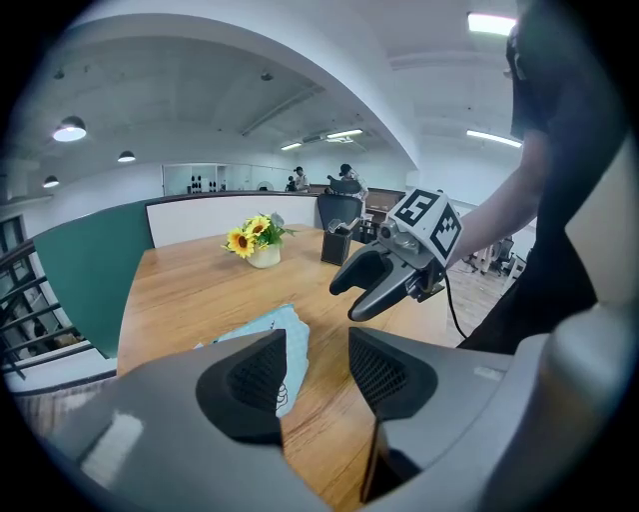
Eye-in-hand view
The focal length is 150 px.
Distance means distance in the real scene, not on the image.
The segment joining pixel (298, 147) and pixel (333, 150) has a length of 1.47 m.
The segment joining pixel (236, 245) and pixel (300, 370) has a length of 0.39 m.
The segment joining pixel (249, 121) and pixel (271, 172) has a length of 2.03 m.
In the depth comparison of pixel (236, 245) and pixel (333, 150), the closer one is pixel (236, 245).
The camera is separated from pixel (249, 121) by 3.38 m.
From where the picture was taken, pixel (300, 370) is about 0.18 m away.
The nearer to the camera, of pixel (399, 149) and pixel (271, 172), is pixel (399, 149).
